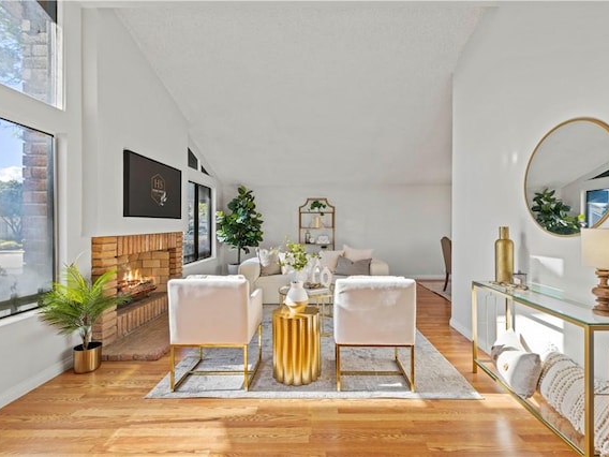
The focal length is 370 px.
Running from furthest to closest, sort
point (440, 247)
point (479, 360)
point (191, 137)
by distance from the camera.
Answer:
point (440, 247) → point (191, 137) → point (479, 360)

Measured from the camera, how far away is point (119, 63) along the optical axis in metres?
3.86

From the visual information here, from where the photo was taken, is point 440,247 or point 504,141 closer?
point 504,141

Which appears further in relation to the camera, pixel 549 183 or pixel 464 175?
pixel 464 175

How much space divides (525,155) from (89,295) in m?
3.79

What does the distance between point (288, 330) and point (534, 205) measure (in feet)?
7.06

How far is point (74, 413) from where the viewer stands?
2.49 meters

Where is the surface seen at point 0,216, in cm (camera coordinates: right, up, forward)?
(-216, 9, 273)

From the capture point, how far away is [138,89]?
4242 millimetres

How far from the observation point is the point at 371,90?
16.2ft

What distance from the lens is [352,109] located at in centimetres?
537

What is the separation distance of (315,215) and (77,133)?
5402 millimetres

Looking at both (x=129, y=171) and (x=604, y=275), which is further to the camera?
(x=129, y=171)

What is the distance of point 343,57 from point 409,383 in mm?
3645

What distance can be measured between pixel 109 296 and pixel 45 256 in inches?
24.3

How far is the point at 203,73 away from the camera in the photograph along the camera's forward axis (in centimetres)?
474

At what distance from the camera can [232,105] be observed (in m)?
5.37

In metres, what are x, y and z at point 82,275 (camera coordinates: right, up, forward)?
(-1.99, -0.42, 3.41)

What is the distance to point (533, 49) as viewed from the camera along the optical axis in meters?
2.88

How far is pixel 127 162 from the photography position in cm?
392

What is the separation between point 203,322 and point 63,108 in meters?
2.21

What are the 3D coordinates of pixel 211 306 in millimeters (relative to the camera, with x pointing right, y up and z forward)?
(-674, -568, 2734)

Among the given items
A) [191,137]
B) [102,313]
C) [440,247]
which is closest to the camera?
[102,313]
